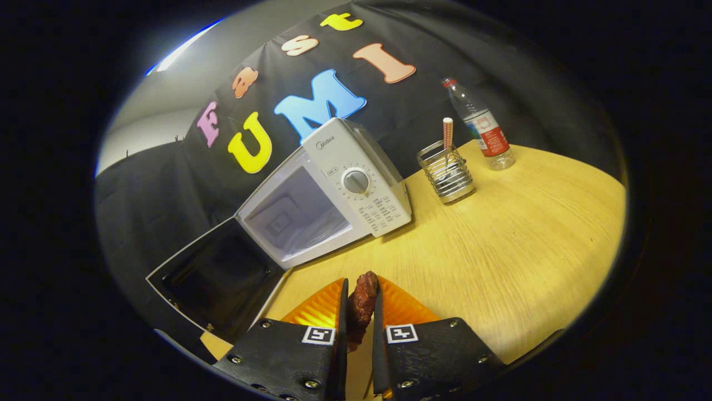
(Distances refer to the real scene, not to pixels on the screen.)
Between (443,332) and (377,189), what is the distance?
245mm

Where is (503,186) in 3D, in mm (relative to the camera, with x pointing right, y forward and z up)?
(226, 223, 38)

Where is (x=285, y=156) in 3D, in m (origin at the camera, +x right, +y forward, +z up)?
(-0.339, 0.731, 0.260)

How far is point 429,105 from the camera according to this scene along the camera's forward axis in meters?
0.543

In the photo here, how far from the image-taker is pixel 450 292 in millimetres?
145

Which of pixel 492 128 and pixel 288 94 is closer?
pixel 492 128

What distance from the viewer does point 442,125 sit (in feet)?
1.843

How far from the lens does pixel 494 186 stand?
24.1 cm

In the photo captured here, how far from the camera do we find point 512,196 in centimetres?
19.1

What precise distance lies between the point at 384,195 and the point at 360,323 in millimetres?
222

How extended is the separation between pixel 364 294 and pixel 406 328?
0.159 feet

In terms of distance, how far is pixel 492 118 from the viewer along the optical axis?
22.1 centimetres

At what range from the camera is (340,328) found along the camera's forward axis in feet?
0.236

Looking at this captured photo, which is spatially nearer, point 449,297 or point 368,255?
point 449,297

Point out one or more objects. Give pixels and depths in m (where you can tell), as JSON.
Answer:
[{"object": "white microwave", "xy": [356, 183], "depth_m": 0.278}, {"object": "wooden table", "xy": [512, 250], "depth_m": 0.132}, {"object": "clear plastic bottle", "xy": [481, 127]}, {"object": "wire holder", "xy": [448, 176]}]

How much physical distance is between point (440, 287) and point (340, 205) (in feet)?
0.691

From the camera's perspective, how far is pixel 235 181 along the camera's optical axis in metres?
0.827
